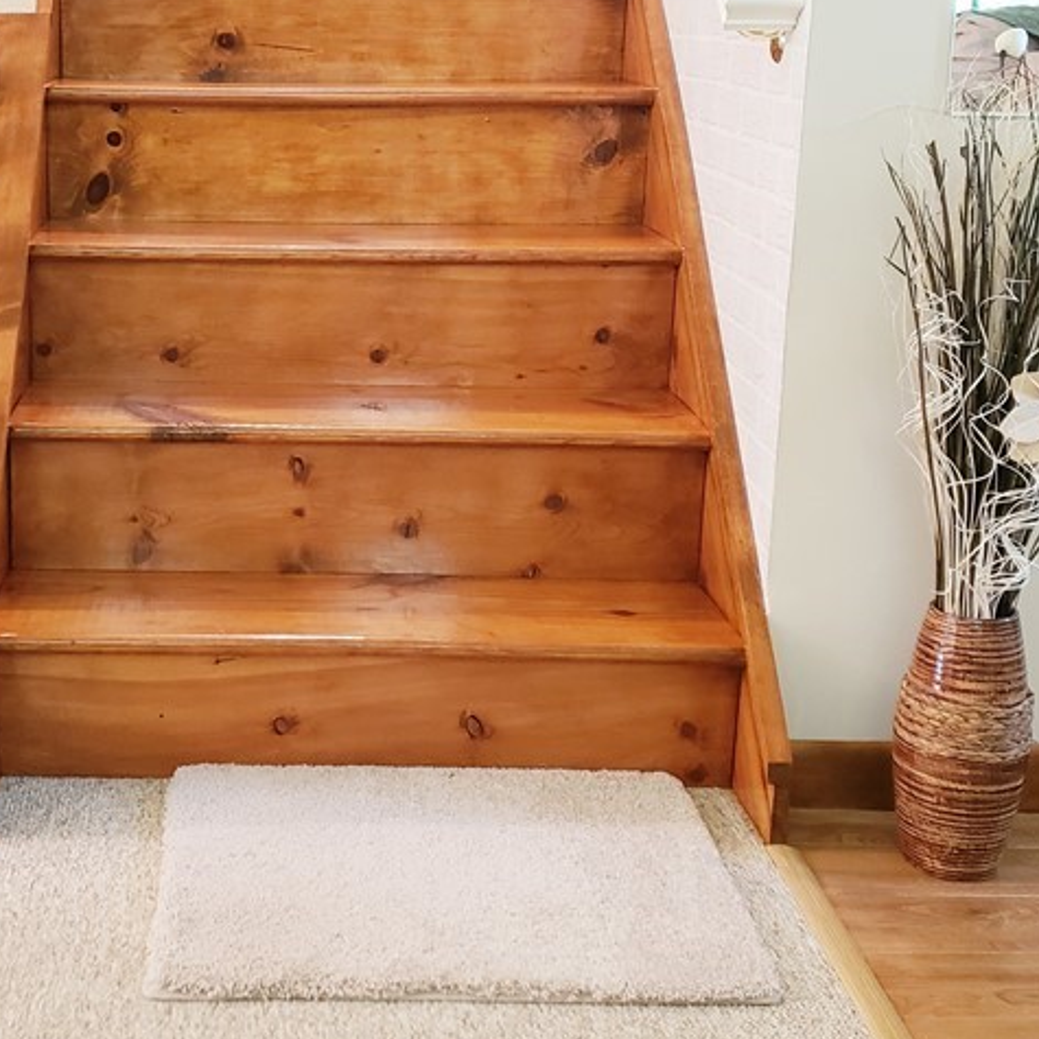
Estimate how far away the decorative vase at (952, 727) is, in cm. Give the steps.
Endpoints: (976, 619), (947, 880)
Physical span ≈ 29.8 cm
Span in pixels = √((976 - 947)² + (880 - 619)²) = 263 px
Focal length ≈ 1680 px
Distance from the camera = focal length · physical span / span in pixels = 1680 · 29.8 / 263 = 190.4 cm
